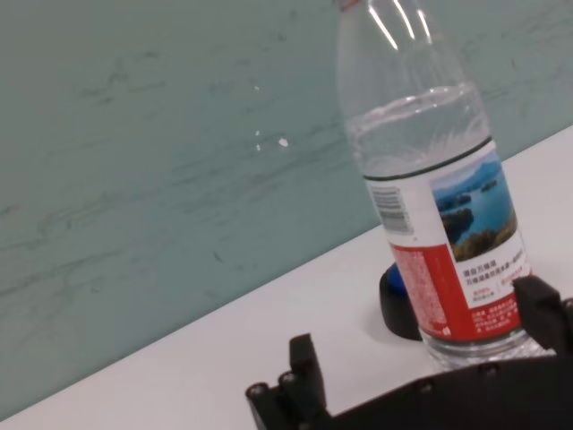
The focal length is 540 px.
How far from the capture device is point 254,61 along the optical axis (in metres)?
0.51

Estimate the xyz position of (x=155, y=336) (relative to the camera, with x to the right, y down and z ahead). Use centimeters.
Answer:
(-12.9, 10.5, 50.7)

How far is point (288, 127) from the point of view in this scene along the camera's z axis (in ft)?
1.74

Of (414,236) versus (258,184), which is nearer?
(414,236)

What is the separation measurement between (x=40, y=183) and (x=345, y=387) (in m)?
0.30

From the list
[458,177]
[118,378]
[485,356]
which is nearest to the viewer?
[458,177]

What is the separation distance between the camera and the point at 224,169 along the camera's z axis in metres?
0.51

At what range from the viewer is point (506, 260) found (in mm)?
250

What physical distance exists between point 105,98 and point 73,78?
29mm

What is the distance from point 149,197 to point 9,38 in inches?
6.54

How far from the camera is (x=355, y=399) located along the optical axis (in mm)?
318

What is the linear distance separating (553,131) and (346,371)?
46.5 centimetres

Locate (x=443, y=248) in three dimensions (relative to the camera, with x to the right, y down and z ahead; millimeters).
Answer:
(69, 11, 248)

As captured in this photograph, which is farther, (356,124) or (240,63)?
(240,63)

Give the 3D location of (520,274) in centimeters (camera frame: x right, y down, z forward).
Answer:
(10.7, 2.3, 25.5)

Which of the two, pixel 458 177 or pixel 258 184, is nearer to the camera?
pixel 458 177

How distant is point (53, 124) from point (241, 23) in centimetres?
18.8

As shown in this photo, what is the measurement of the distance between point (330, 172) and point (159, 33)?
0.21m

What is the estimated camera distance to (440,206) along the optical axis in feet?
0.79

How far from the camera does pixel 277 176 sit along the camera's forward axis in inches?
20.94

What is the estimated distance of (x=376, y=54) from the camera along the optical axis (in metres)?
0.24

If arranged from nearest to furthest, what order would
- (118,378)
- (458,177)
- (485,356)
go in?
(458,177)
(485,356)
(118,378)

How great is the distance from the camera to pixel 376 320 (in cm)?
39.4
